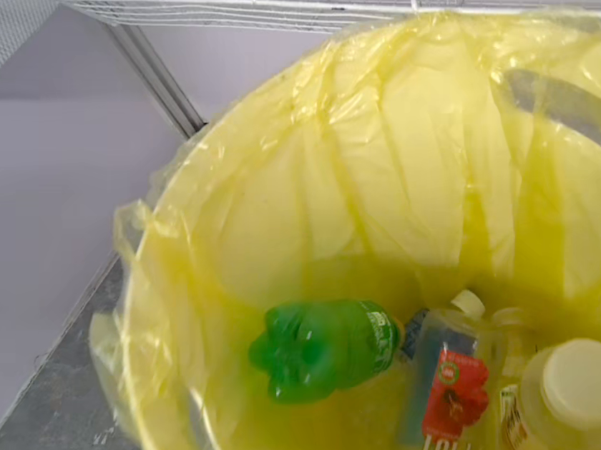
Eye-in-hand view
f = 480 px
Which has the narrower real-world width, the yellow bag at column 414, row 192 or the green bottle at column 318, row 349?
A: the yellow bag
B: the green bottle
B
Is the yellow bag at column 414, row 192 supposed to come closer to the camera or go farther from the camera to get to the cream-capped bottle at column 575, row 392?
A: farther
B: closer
B
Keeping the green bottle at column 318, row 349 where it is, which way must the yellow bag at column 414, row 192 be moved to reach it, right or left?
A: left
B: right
A
